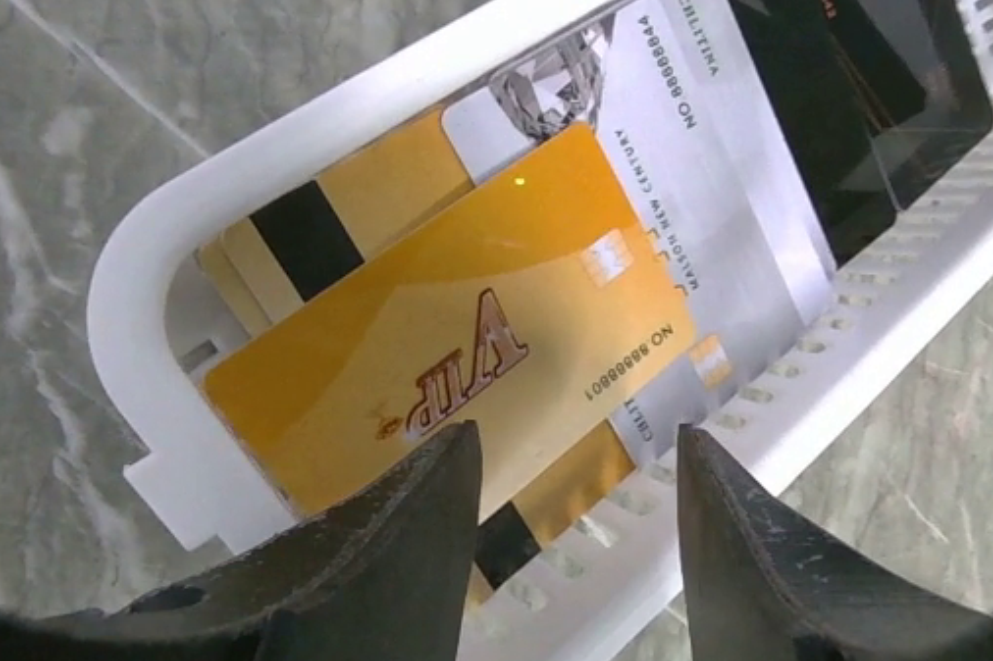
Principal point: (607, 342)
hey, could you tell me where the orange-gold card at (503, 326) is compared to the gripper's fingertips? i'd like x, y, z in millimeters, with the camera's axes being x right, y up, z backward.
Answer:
-14, 21, -14
